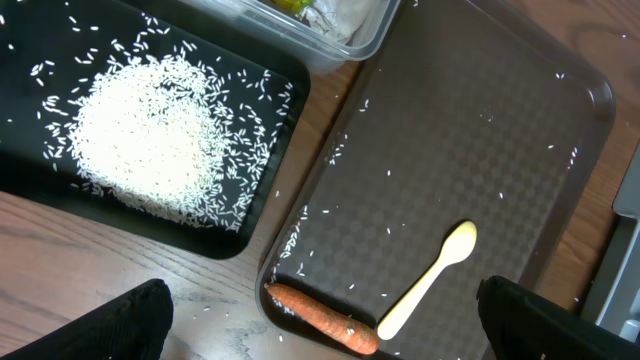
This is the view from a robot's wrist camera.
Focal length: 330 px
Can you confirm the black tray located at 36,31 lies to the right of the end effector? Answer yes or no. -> No.
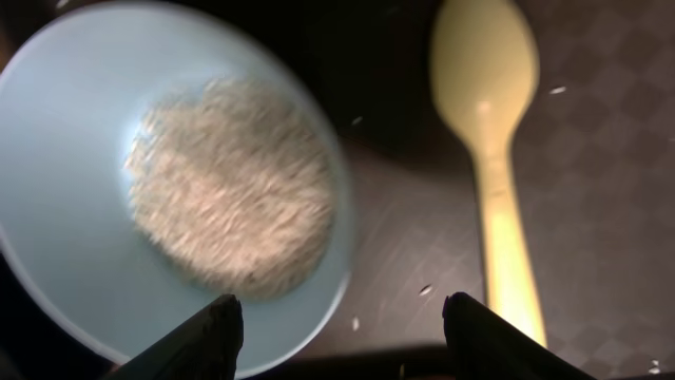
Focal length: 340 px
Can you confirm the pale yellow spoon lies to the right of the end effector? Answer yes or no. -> Yes.
